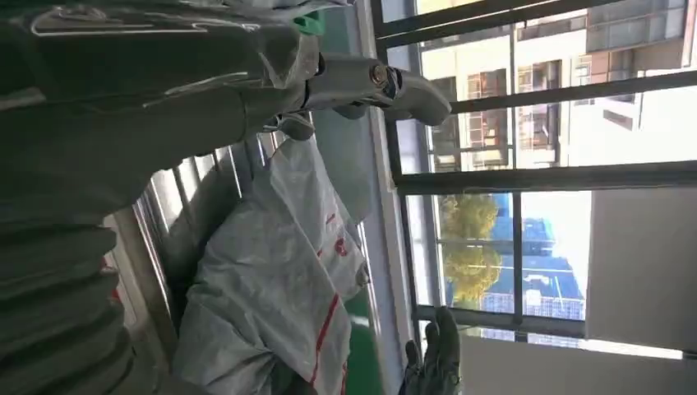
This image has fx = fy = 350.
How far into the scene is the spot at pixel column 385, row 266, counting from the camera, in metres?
Approximately 2.659 metres.
